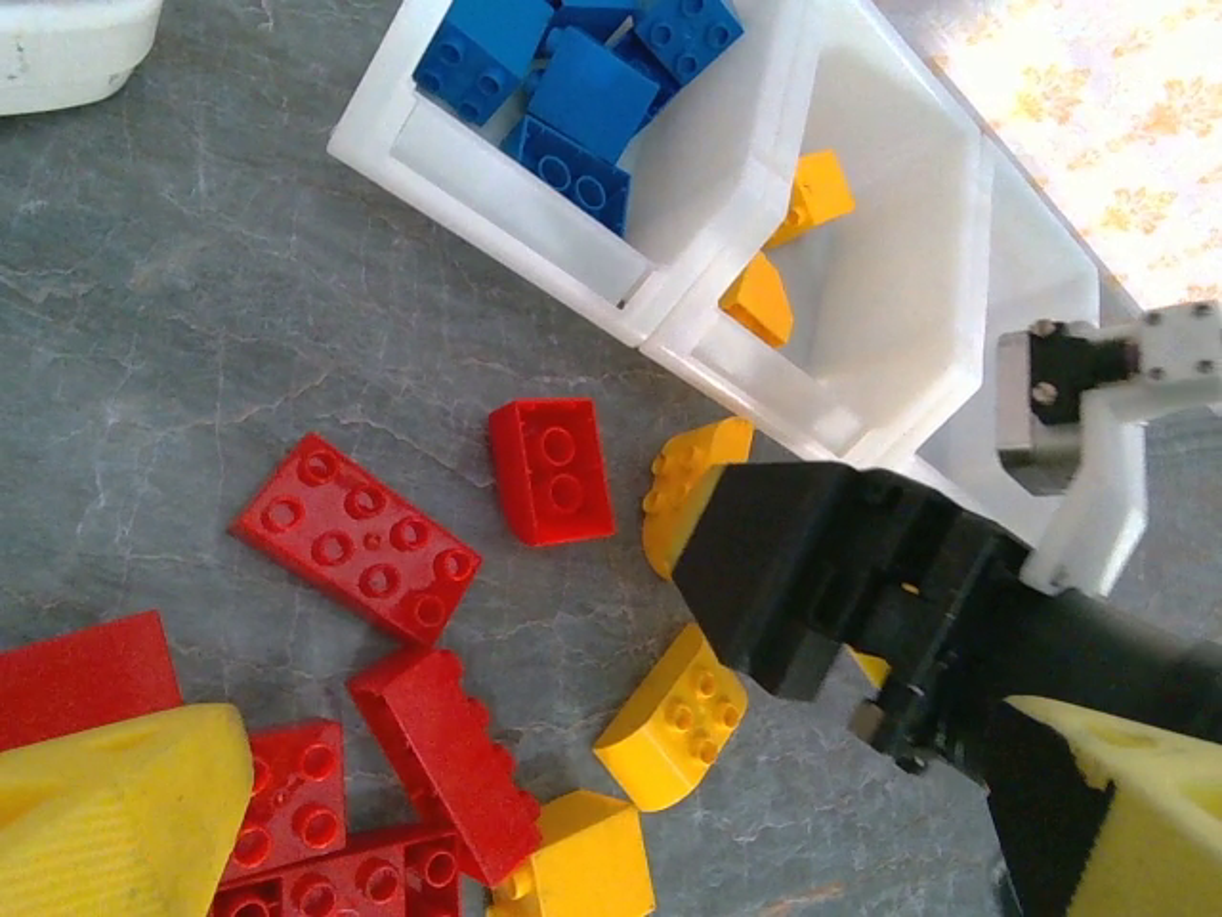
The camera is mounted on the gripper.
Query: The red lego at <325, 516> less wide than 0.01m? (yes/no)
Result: No
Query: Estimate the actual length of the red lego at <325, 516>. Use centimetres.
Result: 6.3
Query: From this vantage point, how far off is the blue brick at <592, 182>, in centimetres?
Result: 27.9
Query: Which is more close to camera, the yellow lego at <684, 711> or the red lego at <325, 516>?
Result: red lego
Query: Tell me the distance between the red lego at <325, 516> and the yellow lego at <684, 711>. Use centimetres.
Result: 13.8
